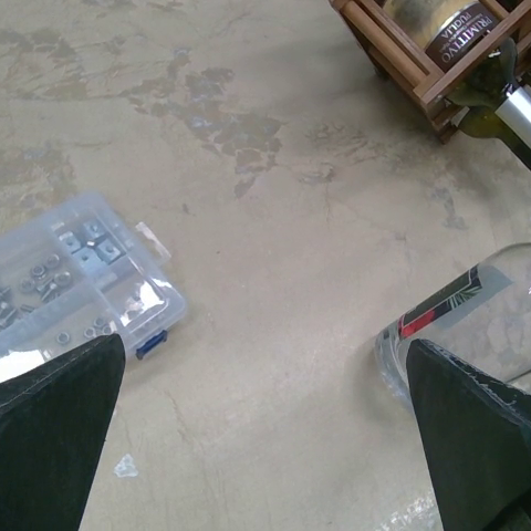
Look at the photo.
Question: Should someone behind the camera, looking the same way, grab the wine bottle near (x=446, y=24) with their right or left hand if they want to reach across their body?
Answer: left

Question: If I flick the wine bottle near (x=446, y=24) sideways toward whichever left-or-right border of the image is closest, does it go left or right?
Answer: right

